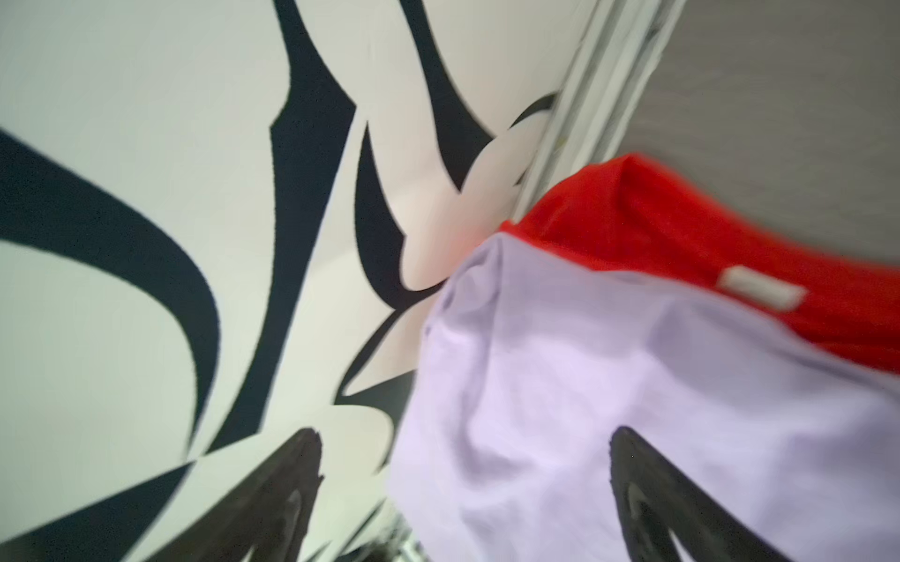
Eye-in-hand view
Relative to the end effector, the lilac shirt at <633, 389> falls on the right.
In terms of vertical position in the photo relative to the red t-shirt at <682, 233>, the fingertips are further down.
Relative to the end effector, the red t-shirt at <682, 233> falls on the right.
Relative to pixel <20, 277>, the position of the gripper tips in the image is lower.
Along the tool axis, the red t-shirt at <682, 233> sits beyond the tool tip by 4 in.
